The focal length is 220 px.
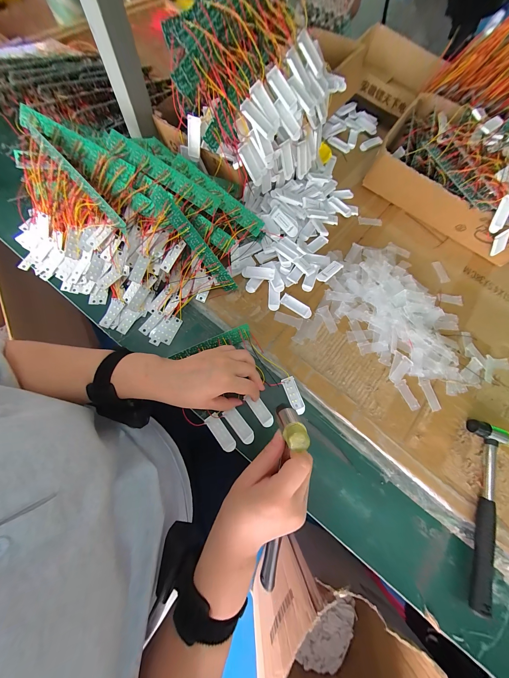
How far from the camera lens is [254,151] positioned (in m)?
0.35

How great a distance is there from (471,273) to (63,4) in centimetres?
115.8

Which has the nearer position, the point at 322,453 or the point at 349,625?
the point at 322,453

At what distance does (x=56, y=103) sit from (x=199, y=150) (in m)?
0.30

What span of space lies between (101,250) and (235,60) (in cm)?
33.4

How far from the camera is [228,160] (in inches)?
14.76

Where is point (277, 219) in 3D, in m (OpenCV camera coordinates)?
(0.043, -0.222, 0.413)

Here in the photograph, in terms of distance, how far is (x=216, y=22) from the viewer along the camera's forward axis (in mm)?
290

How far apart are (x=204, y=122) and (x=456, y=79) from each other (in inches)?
22.51

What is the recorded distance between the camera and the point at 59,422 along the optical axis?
214 mm

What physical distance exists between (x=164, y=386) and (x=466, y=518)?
0.46 metres

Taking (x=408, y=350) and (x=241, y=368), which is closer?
(x=241, y=368)

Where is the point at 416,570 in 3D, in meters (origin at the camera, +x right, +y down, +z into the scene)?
(0.220, 0.314, 0.303)

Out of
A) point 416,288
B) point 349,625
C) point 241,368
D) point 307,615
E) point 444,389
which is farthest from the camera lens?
point 349,625

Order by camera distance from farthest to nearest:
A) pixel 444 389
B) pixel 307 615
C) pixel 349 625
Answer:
pixel 349 625 > pixel 307 615 > pixel 444 389

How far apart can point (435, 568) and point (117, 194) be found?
0.70 meters

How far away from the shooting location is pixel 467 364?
38.5cm

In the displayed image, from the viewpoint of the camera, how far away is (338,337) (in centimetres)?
38.6

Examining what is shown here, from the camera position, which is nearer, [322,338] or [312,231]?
[322,338]

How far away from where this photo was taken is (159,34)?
648 millimetres

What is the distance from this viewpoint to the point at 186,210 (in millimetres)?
339

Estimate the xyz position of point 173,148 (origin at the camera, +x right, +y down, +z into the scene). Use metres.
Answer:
(-0.157, -0.367, 0.429)

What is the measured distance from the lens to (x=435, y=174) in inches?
16.93
